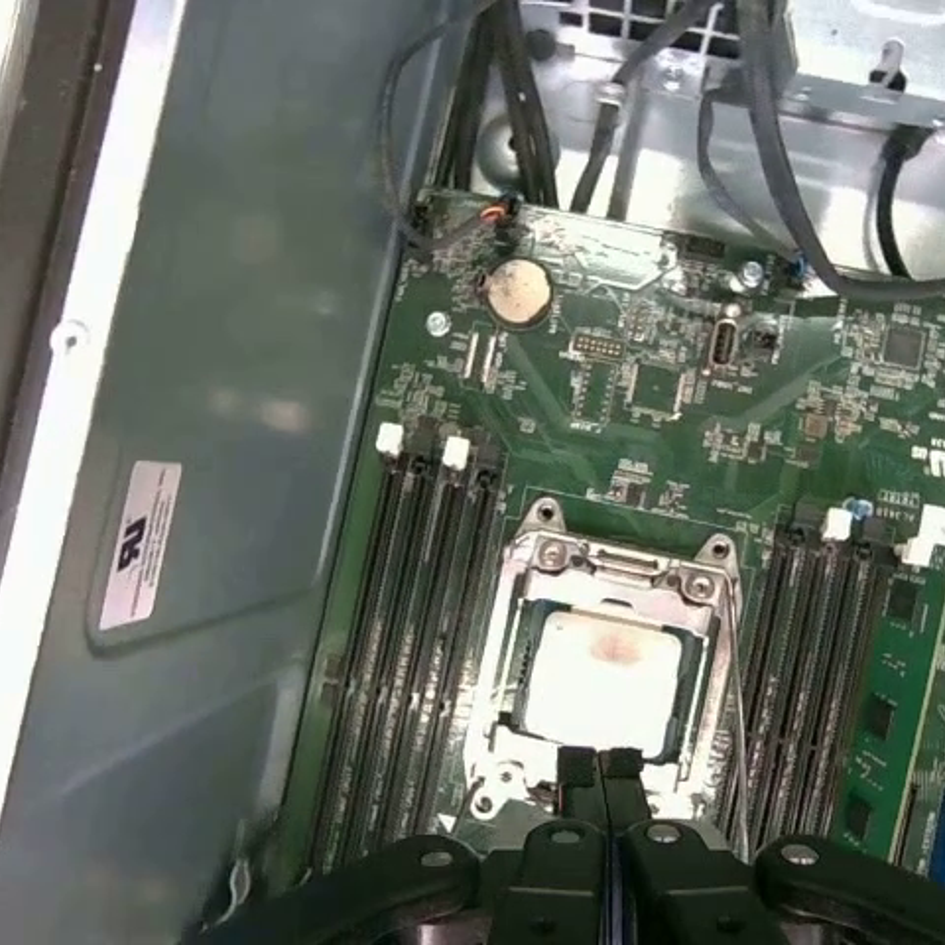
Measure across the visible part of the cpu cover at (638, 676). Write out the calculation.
Physical size ≈ 7.5 cm
Edges: (485, 653), (724, 690)
Size in the image = √((724 - 485)² + (690 - 653)²) = 242 px
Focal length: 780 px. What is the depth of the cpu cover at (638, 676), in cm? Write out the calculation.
Distance = focal length × physical size / size in the image = 780 × 7.5 / 242 = 24.2 cm
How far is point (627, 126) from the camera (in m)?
0.27
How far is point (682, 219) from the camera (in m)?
0.26
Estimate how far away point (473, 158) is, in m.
0.27
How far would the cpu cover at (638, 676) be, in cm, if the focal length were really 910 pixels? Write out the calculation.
Distance = focal length × physical size / size in the image = 910 × 7.5 / 242 = 28.2 cm
